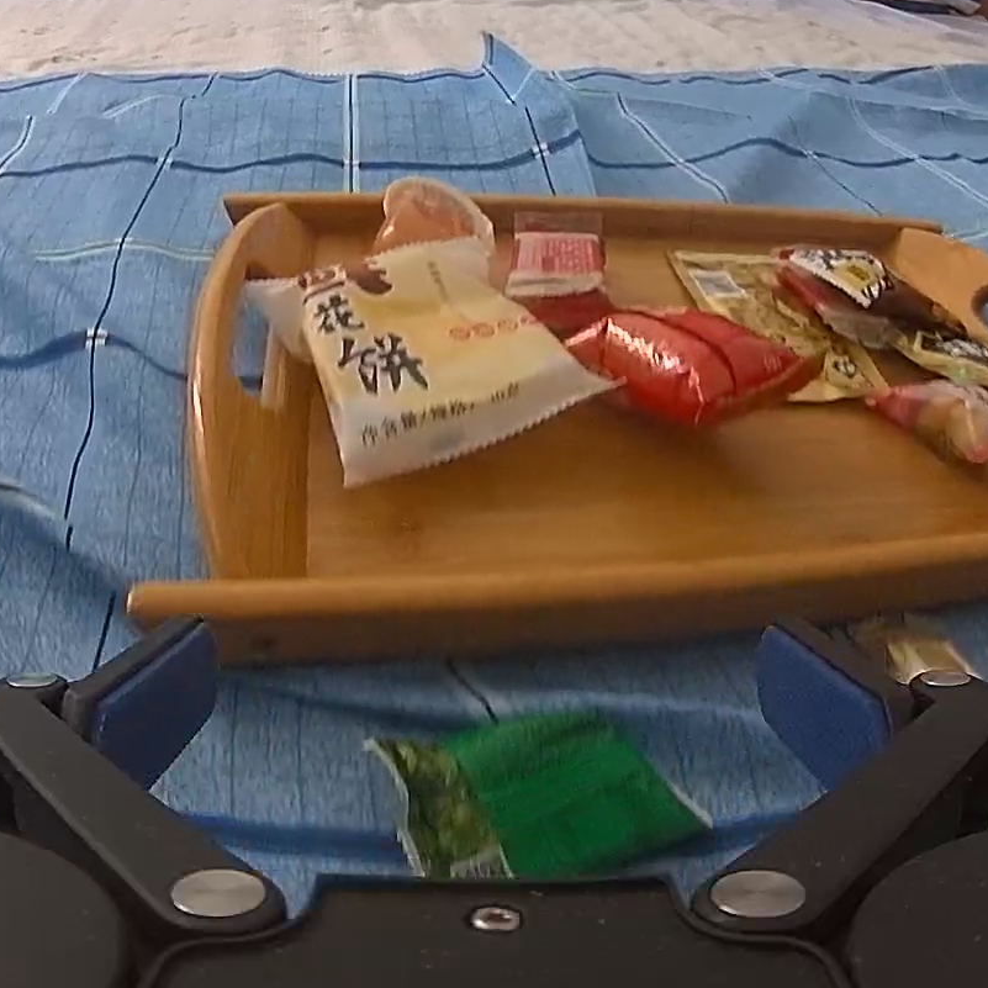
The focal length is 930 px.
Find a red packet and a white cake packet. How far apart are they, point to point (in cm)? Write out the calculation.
Red packet: pixel (686, 359), depth ≈ 28.5 cm
White cake packet: pixel (426, 355), depth ≈ 29.4 cm
Offset across the image ≈ 8.2 cm
Depth offset = 29.4 - 28.5 = 0.9 cm
Total distance = √(offset across the image² + depth offset²) = √(8.2² + 0.9²) = 8.2 cm
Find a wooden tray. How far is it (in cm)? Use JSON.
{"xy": [623, 539], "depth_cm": 27.1}
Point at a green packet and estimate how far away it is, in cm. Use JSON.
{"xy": [543, 793], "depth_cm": 18.6}
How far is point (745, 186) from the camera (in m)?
0.514
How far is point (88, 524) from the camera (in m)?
0.258
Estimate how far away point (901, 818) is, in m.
0.068
